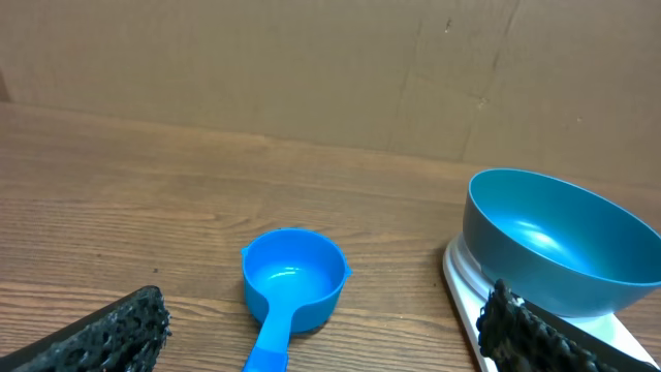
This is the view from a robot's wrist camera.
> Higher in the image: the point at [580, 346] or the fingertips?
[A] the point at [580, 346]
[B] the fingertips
B
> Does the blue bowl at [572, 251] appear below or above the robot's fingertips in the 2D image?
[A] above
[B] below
A
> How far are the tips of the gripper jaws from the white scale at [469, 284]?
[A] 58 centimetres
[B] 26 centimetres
B
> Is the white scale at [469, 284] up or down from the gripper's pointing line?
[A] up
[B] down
B
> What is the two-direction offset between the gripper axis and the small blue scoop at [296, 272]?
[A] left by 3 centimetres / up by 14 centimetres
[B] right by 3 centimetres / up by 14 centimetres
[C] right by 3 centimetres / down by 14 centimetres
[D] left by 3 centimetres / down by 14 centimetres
D
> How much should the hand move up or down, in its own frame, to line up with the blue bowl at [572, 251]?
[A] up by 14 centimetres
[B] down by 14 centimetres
B
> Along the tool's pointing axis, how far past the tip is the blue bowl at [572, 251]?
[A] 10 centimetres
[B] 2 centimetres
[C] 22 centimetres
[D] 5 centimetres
C
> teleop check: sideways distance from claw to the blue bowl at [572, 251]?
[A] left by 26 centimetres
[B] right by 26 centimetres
B
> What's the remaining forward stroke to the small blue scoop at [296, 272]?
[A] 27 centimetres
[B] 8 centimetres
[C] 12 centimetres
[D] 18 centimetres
D
